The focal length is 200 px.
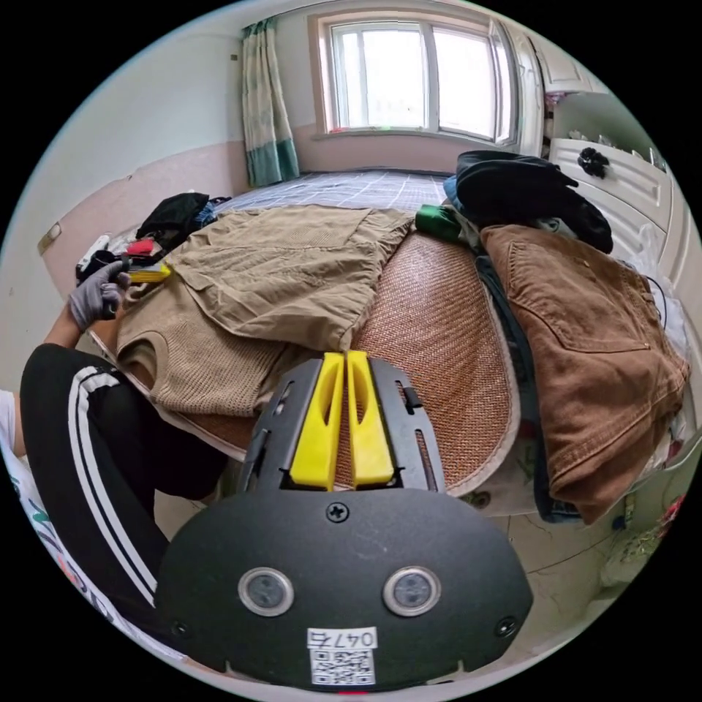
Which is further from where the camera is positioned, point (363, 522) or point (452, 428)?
point (452, 428)

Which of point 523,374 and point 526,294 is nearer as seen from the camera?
point 526,294

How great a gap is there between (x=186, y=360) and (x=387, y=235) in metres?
0.529

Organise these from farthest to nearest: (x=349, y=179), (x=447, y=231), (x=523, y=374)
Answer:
(x=349, y=179)
(x=447, y=231)
(x=523, y=374)

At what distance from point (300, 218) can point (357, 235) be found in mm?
312

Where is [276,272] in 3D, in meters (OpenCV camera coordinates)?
(-0.165, -0.181, 0.397)

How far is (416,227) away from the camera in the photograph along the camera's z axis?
0.506m

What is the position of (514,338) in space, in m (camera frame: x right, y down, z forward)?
(0.250, -0.030, 0.261)

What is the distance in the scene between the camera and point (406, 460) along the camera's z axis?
0.064 m

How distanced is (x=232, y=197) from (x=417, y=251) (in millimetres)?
2504

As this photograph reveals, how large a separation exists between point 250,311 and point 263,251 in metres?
0.263

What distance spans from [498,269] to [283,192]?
161.6cm

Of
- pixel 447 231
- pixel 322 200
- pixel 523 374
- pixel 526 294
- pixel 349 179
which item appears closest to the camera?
pixel 526 294

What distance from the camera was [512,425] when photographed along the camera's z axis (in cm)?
17.8

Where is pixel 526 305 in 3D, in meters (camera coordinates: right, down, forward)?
(0.192, -0.058, 0.177)

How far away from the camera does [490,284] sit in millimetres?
328

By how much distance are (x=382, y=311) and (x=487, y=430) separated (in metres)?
0.222

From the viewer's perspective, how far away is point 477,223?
356 millimetres

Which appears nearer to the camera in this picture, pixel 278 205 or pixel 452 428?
pixel 452 428

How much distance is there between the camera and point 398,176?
1.443 m

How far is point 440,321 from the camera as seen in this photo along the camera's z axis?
11.75 inches

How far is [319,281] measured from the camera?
365 millimetres

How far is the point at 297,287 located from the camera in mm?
356
